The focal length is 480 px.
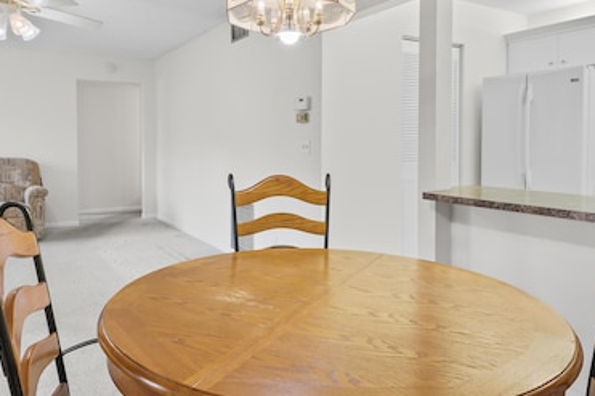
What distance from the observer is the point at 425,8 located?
8.19 feet

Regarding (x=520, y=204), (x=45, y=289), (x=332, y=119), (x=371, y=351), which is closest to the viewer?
(x=371, y=351)

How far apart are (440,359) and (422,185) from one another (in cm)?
180

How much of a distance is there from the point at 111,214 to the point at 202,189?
2891mm

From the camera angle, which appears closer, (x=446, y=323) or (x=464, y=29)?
(x=446, y=323)

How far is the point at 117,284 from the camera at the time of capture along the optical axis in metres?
3.85

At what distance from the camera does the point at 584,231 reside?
2.07 meters

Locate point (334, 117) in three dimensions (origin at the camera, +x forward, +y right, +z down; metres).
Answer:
(3.48, 0.27, -0.60)

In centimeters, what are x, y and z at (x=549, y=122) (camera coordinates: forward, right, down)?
(365, 190, -58)

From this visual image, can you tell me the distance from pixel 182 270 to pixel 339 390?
0.82 meters

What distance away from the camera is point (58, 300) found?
3473 millimetres

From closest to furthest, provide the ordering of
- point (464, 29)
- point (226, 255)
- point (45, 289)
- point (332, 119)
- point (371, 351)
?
1. point (371, 351)
2. point (45, 289)
3. point (226, 255)
4. point (332, 119)
5. point (464, 29)

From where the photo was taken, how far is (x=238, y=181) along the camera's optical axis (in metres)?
4.62

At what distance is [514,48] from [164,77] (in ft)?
14.5

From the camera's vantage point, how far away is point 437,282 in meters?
1.43

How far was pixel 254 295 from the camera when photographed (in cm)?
131

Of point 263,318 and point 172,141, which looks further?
point 172,141

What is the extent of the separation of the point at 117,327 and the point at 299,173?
274 cm

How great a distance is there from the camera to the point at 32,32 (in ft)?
10.6

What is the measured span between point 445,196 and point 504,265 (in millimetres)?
421

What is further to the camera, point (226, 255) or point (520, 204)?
point (520, 204)

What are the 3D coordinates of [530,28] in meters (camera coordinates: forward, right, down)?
(4.47, 2.20, -1.62)

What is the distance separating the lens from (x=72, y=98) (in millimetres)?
6292
